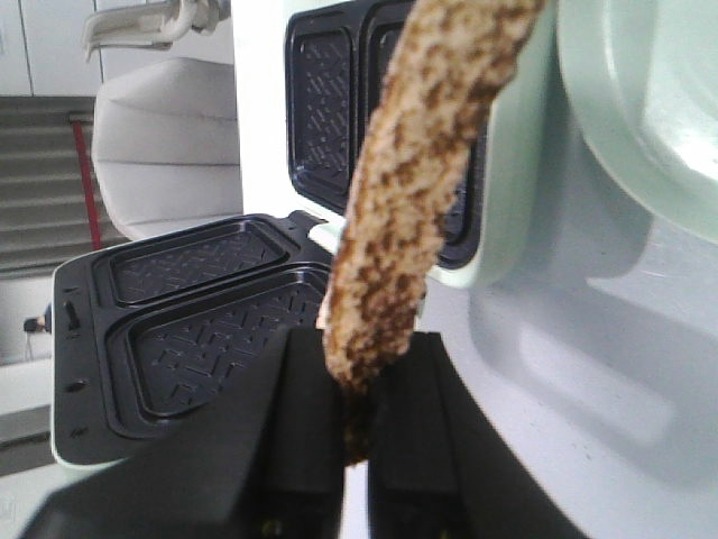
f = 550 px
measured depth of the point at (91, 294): 33.4 cm.
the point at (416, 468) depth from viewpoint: 7.5 cm.
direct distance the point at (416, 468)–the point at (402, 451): 0.4 cm.
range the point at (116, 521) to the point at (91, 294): 30.7 cm.
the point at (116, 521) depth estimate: 5.8 cm.
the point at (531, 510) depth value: 6.9 cm.
